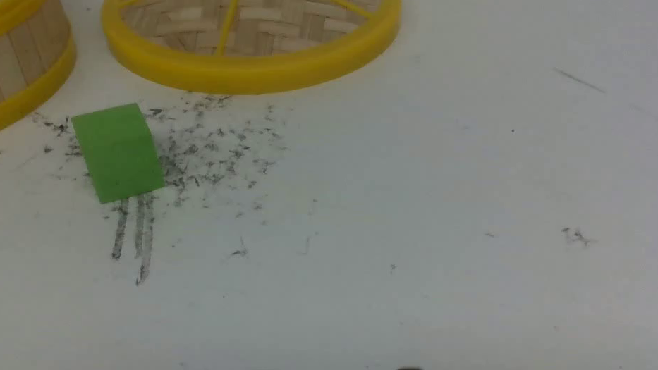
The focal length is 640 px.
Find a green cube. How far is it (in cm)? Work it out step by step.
Position in the image: (113, 130)
Opposite edges: (105, 109), (132, 195)
Span in the image = √((132 − 105)² + (195 − 109)²) = 90 px
True span ≈ 4.6 cm
Depth = focal length × true span / span in the image = 640 × 4.6 / 90 = 32.7 cm
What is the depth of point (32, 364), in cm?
26.2
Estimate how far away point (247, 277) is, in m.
0.294
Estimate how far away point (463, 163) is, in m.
0.352
